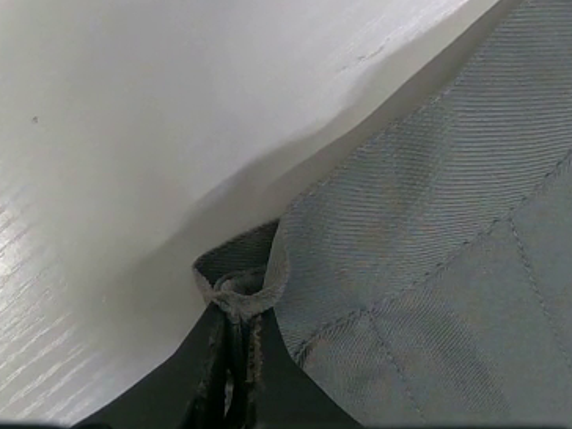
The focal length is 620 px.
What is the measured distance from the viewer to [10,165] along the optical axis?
135 millimetres

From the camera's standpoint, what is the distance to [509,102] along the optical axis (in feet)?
0.53

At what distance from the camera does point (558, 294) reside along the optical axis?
0.18 meters

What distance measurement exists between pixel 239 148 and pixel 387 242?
0.147 ft

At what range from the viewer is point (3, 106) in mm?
132

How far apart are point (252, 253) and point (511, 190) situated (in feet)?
0.23

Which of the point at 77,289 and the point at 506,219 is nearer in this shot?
the point at 77,289

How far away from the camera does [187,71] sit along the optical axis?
14.1 centimetres

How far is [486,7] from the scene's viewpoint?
0.516ft

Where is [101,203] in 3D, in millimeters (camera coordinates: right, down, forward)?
(-43, -2, 142)

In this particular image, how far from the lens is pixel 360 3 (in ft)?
0.49

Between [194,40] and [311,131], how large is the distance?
0.04 m

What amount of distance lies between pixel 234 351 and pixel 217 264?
41 mm

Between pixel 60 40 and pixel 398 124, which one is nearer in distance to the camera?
pixel 60 40

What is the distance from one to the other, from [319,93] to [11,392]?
104 mm

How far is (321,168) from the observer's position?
0.15m

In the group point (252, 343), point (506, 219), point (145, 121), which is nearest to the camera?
point (252, 343)

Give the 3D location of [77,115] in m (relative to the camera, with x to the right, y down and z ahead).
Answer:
(-0.046, -0.022, 0.137)

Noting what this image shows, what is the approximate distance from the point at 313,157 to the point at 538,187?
0.06 metres

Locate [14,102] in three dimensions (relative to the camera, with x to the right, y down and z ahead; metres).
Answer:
(-0.059, -0.024, 0.133)

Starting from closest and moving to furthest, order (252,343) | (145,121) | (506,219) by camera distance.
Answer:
(252,343), (145,121), (506,219)

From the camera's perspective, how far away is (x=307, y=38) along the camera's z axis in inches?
5.78
